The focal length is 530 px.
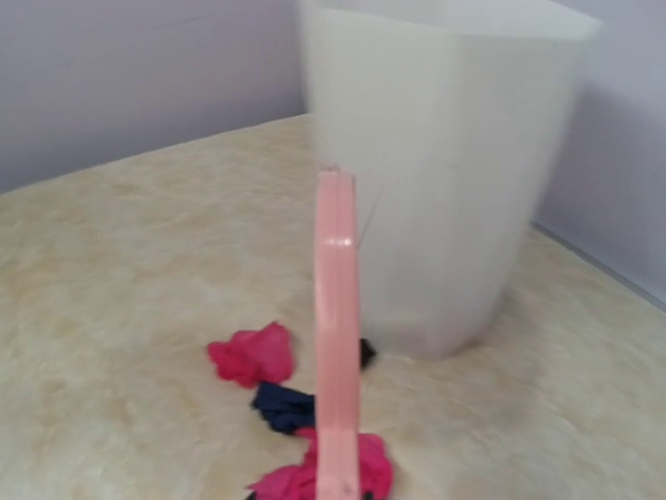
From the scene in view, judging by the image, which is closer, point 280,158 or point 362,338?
point 362,338

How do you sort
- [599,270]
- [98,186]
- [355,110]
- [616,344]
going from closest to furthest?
1. [355,110]
2. [616,344]
3. [599,270]
4. [98,186]

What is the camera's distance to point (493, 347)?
0.478 metres

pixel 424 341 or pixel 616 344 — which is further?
pixel 616 344

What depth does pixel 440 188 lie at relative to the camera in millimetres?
338

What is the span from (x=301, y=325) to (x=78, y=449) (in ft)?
0.728

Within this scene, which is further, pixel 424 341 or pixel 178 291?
pixel 178 291

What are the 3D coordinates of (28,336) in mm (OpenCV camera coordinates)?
(-282, 81, 457)

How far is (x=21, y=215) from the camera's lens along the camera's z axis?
62.2 centimetres

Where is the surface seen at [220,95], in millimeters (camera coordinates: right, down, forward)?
(-179, -258, 855)

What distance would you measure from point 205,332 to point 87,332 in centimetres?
11.2

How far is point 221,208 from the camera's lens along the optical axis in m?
0.652

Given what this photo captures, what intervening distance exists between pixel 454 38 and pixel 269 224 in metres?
0.392

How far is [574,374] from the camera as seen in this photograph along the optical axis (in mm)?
451

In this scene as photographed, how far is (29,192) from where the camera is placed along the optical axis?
26.39 inches

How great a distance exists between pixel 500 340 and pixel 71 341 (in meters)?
0.400

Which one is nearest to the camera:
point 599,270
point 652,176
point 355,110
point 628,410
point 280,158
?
point 355,110

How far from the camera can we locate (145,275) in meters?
0.539

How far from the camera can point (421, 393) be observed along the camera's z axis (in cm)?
43.2

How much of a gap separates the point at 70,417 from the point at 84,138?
493mm

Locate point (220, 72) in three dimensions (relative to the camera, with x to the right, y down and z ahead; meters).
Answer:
(-0.176, -0.290, 0.834)

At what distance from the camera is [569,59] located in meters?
0.295

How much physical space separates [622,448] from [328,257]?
0.397m
